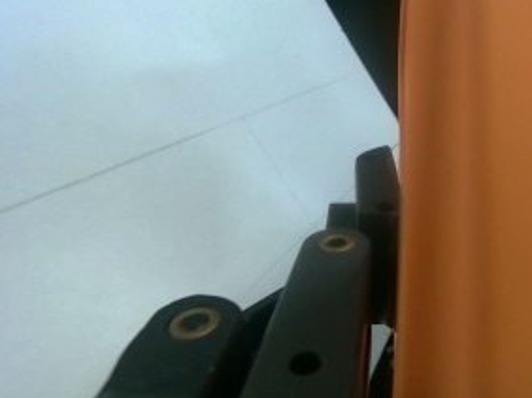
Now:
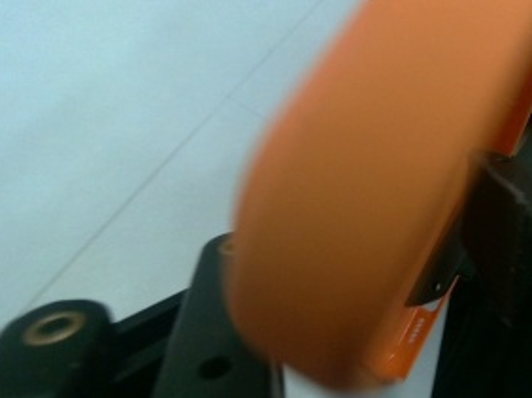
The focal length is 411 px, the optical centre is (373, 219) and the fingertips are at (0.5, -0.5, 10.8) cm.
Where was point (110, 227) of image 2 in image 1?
[84, 185]
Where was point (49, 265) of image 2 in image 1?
out of view
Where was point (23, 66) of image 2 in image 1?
out of view
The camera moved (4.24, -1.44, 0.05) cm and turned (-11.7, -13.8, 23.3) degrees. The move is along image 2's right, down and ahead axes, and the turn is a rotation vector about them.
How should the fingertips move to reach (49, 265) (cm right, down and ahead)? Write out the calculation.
Match in image 1: out of view, so can't triangulate
Depth: about 18.7 cm
Right of the camera: about -14.9 cm
Down from the camera: about 2.1 cm
Offset = (right, down, depth) - fingertips = (-14.9, 2.1, 18.7) - (0.5, -0.5, 10.8) = (-15.4, 2.6, 7.9) cm
Is that point where the fingertips would close? no
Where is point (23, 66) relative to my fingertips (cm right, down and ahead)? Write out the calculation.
Match in image 1: out of view, so can't triangulate
Depth: about 22.8 cm
Right of the camera: about -19.6 cm
Down from the camera: about -8.5 cm
Offset = (right, down, depth) - fingertips = (-19.6, -8.5, 22.8) - (0.5, -0.5, 10.8) = (-20.1, -8.0, 12.0) cm
Is that point where the fingertips would close? no
